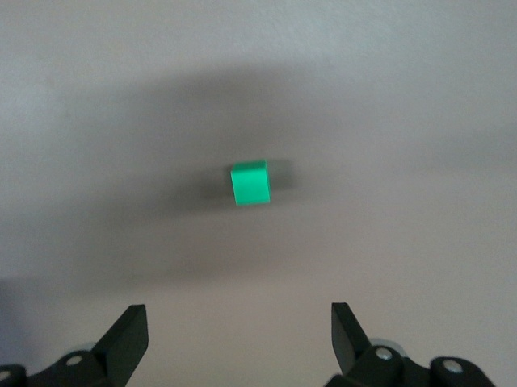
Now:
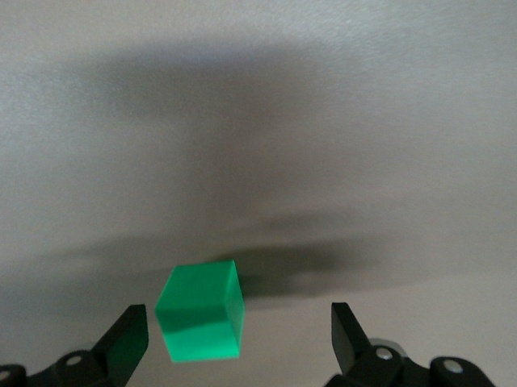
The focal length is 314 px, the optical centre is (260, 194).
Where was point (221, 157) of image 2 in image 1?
[266, 105]
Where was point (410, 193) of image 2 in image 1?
[359, 126]
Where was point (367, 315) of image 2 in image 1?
[339, 199]
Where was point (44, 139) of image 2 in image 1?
[178, 93]
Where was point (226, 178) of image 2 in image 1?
[268, 116]
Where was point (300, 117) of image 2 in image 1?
[305, 85]
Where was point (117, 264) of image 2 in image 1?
[204, 164]
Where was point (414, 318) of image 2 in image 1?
[364, 202]
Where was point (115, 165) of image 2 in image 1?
[212, 108]
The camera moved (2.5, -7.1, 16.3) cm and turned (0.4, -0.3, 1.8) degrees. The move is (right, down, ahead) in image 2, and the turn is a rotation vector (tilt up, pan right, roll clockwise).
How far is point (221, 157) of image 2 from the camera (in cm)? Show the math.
Same point in image 1: (266, 105)
Lens distortion: small
Corrected for the turn = (266, 105) rotated by (-0.4, 0.3, -1.8) degrees = (265, 107)
Parallax in y = 107 - 157 = -50 px
Pixels from centre = 107 - 194 = -87 px
Depth = (focal length × move down - pixels from centre × move ahead) / parallax = (314 × (-7.1) - (-87) × 16.3) / (-50) = (-2229.4 - (-1418.1)) / (-50) = -811.3 / (-50) = 16.2 cm
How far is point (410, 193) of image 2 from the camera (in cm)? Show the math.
Same point in image 1: (359, 126)
Lens distortion: small
Corrected for the turn = (359, 126) rotated by (-0.4, 0.3, -1.8) degrees = (359, 125)
Parallax in y = 125 - 193 = -68 px
Pixels from centre = 125 - 194 = -69 px
Depth = (focal length × move down - pixels from centre × move ahead) / parallax = (314 × (-7.1) - (-69) × 16.3) / (-68) = (-2229.4 - (-1124.7)) / (-68) = -1104.7 / (-68) = 16.2 cm
